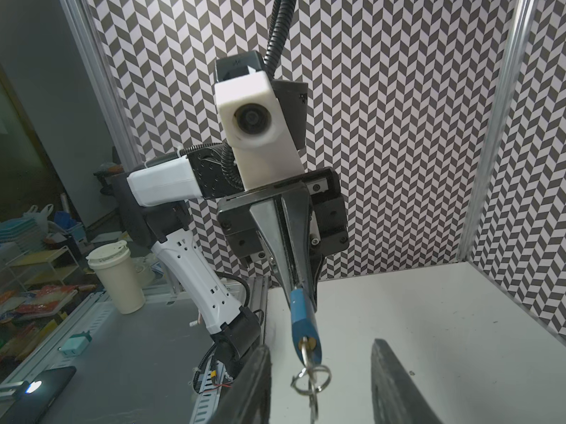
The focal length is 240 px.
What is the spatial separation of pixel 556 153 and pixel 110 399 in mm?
1129

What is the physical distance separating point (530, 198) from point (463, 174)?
0.19 meters

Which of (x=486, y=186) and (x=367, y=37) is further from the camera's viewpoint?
(x=486, y=186)

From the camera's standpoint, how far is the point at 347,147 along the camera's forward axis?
2.222 feet

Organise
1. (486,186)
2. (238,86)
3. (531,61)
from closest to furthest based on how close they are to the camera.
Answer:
1. (238,86)
2. (531,61)
3. (486,186)

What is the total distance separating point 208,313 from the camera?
466mm

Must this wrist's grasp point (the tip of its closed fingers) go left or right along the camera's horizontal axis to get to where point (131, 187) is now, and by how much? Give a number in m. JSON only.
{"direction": "left", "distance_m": 0.252}

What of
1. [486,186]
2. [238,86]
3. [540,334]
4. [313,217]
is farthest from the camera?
[486,186]

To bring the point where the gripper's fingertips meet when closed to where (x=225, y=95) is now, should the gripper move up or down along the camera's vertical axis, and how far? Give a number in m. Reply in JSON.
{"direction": "up", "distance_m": 0.114}

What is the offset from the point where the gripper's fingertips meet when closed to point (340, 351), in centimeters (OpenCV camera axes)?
(12.6, 25.6, 43.8)

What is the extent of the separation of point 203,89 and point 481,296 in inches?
36.45

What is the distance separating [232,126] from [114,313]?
844 millimetres

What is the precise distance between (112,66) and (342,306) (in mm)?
797

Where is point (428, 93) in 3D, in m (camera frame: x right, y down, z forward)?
(0.407, -0.311, 0.621)

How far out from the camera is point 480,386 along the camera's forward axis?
0.41 meters

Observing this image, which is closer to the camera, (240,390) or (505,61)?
(240,390)

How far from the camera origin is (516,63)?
1.849ft

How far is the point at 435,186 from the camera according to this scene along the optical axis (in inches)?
28.34

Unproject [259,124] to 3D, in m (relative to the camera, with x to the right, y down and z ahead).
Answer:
(-0.012, -0.048, 0.146)

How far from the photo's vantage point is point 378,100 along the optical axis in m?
0.63

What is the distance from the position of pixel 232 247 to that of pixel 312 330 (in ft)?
0.39

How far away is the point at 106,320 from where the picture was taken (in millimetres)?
742

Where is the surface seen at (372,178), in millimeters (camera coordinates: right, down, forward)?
(285, -97, 713)

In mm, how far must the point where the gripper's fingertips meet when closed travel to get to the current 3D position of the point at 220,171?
236

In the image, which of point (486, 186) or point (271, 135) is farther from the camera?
point (486, 186)

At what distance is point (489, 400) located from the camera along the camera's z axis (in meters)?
0.38

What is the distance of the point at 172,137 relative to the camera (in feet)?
2.22
